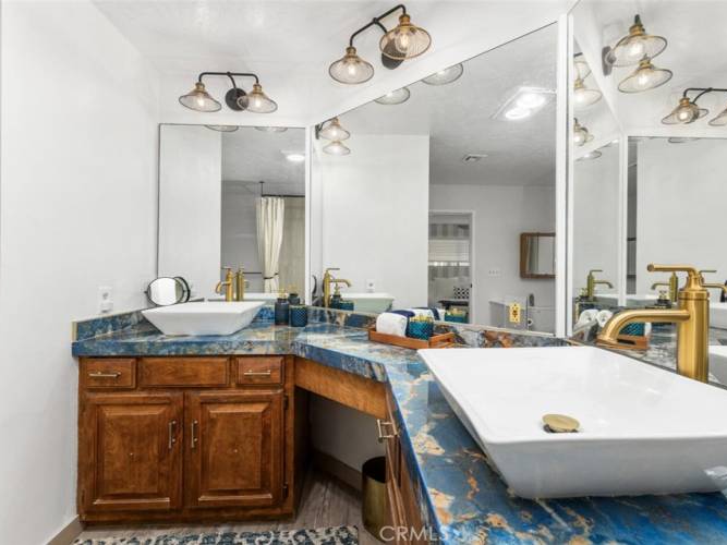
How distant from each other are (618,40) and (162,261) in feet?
8.26

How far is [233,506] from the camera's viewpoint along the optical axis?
1672 mm

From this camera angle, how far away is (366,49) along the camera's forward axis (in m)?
1.93

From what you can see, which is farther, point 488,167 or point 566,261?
point 488,167

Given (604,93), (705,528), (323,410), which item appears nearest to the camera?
(705,528)

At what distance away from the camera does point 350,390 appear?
1.41 meters

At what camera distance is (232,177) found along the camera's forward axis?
231 centimetres

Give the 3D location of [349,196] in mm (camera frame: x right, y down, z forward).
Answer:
(-79, -449, 2102)

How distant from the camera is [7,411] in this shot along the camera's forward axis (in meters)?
1.37

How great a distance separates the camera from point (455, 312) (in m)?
1.65

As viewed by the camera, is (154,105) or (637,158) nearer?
(637,158)

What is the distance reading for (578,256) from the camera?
132 centimetres

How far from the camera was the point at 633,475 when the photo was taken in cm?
47

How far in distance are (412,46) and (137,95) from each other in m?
1.62

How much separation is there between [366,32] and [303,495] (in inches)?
98.2

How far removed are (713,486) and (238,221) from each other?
7.68 ft

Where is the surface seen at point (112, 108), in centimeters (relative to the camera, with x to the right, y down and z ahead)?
(-132, -87, 191)

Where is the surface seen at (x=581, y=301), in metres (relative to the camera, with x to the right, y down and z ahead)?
(0.81, 0.11, 1.29)

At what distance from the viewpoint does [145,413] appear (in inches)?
65.7

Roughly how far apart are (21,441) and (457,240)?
198 cm

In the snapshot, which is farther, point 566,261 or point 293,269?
point 293,269

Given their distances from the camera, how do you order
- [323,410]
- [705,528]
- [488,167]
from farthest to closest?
[323,410] → [488,167] → [705,528]

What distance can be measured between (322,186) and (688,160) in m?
1.76
